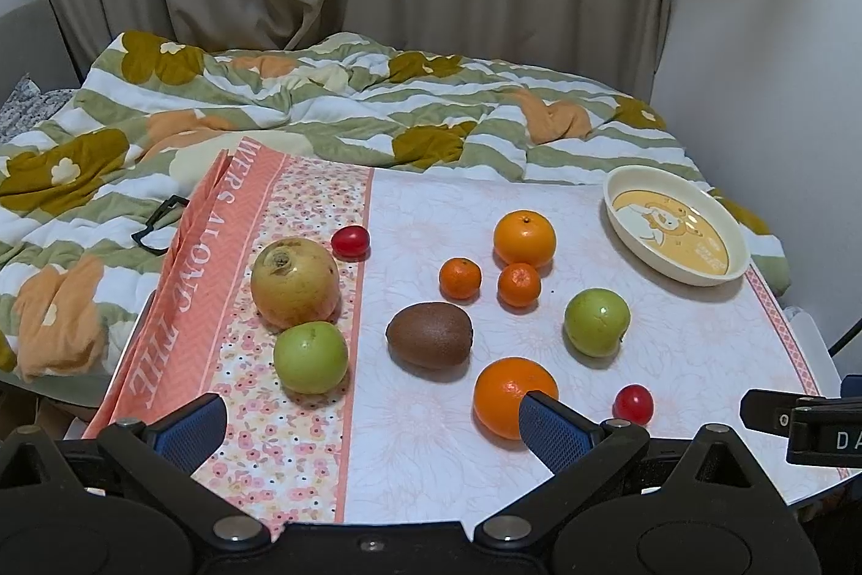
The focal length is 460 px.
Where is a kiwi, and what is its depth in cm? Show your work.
Pixel: (428, 334)
Edges: (386, 335), (472, 335)
Size in pixels = 472 − 386 = 86 px
Physical size ≈ 6.3 cm
Distance = focal length × physical size / size in pixels = 460 × 6.3 / 86 = 33.7 cm
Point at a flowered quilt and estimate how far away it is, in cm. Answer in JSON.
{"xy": [23, 273], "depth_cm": 66.8}
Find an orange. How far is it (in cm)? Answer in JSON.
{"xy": [506, 381], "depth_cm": 28.6}
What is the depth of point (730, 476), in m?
0.070
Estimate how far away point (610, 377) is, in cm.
33.3
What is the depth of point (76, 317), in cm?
62.2
